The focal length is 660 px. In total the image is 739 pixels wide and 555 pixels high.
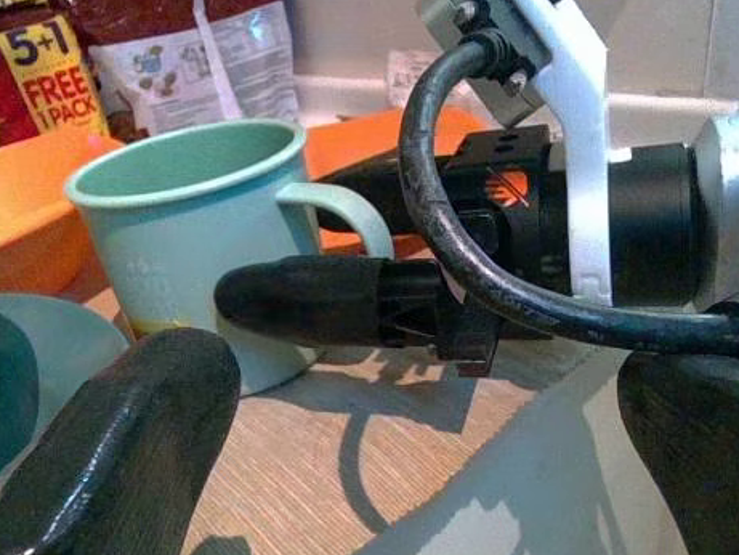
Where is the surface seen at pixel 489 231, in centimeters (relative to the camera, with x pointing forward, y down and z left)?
(18.0, -1.2, -3.3)

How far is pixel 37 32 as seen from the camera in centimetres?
45.0

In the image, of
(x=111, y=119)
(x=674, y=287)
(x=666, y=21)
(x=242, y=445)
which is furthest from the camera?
(x=111, y=119)

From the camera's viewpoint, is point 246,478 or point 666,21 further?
point 666,21

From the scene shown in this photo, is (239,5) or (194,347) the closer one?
(194,347)

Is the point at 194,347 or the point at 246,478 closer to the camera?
the point at 194,347

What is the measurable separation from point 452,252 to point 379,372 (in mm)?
145

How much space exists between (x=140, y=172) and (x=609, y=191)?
0.575 ft

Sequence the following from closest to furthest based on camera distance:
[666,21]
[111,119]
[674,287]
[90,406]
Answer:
1. [90,406]
2. [674,287]
3. [666,21]
4. [111,119]

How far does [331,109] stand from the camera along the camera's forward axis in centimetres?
56.1

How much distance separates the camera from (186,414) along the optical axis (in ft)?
0.268

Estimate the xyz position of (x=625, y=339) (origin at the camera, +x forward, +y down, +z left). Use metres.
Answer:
(0.092, 0.009, -0.036)

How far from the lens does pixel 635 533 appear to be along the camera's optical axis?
1.555ft

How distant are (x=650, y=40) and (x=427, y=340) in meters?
0.259

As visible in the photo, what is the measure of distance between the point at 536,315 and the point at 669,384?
0.020 meters

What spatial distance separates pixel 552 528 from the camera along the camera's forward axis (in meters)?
0.361

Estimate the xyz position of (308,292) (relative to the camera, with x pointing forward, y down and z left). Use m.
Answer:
(0.198, 0.005, 0.018)

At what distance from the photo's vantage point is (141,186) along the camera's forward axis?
0.258 meters

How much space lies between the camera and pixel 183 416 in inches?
3.17

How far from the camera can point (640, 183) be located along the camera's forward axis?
0.175 meters

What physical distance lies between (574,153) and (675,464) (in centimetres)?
9.7

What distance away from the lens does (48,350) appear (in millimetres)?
236

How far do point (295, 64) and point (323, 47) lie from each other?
43 millimetres
